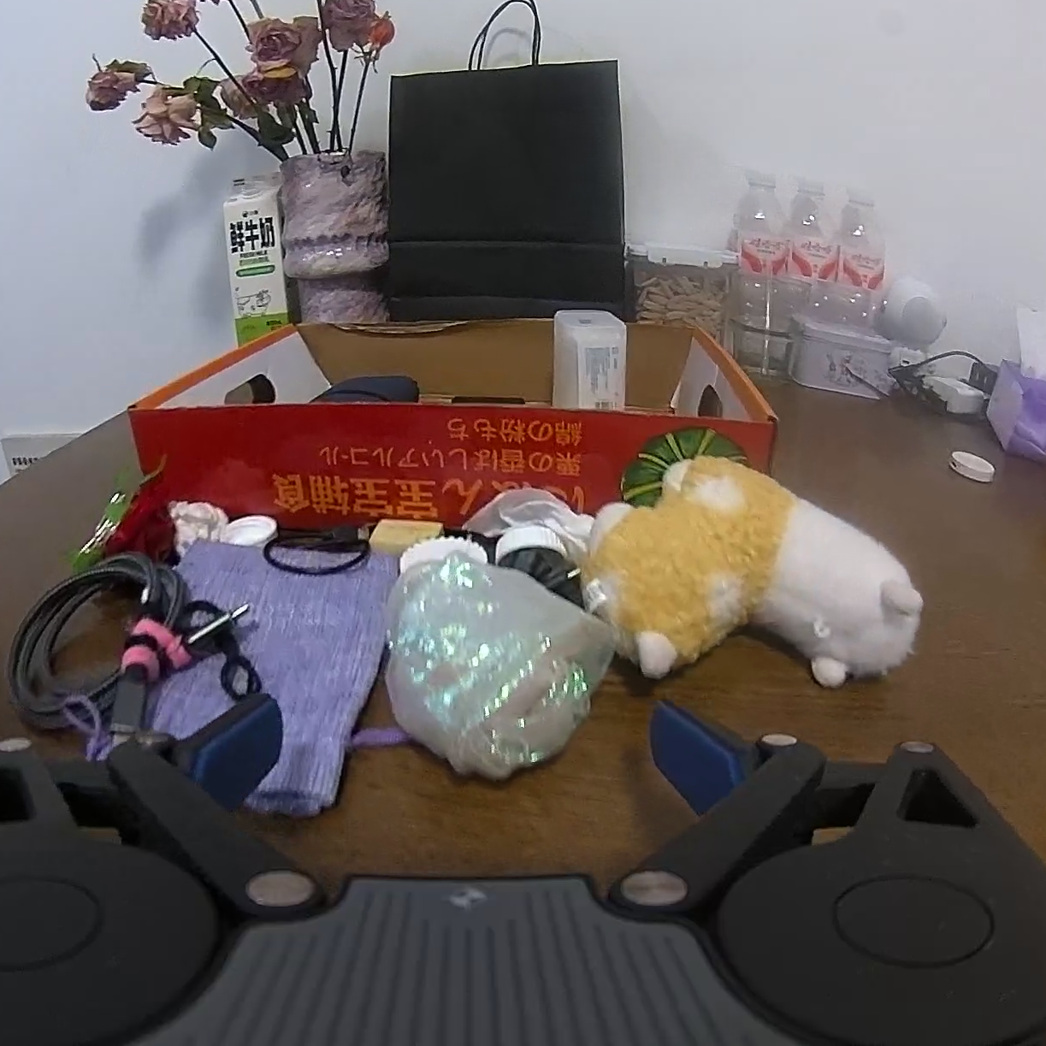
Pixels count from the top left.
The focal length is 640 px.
Toward the purple knit pouch: must the iridescent plastic bag near (494, 669) shift left or right in the frame?
=> Left.
In the wrist camera image, does the yellow-and-white plush toy need to be moved right or left to be at the purple knit pouch?
=> Left.
Quick check: is the iridescent plastic bag near (494, 669) less than 10 cm wide?
=> Yes.
What horizontal direction, left or right, takes the red cardboard box near (238, 438) to the yellow-and-white plush toy in this picture?
=> Right.
If the robot picked up the red cardboard box near (238, 438), which way would it have to carry it in the image to reach the iridescent plastic bag near (494, 669), down or up?
=> Down.
To reach where the purple knit pouch sits, must the iridescent plastic bag near (494, 669) move closer to the camera or farther from the camera?
=> Farther.
